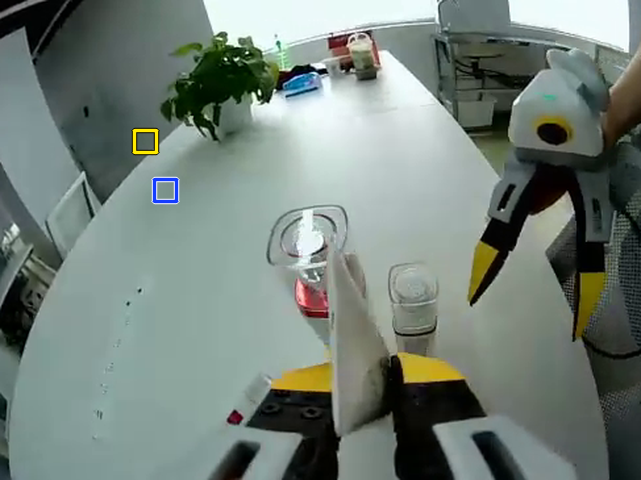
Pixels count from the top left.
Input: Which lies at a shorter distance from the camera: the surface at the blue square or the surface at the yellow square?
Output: the surface at the blue square
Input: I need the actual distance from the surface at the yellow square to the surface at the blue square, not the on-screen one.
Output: 234.8cm
